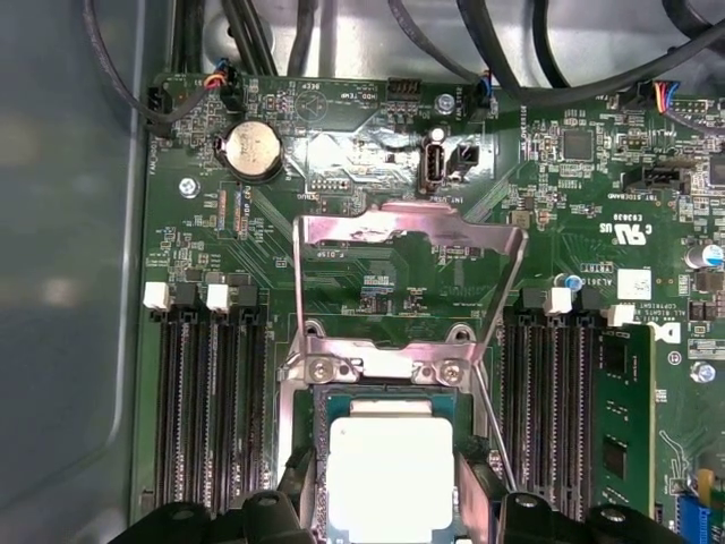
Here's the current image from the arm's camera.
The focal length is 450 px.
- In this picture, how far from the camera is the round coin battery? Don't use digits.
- Sixteen centimetres
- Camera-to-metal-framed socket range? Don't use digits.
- Sixteen centimetres
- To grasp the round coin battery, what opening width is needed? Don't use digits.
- Two centimetres
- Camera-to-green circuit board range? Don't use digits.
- Seventeen centimetres
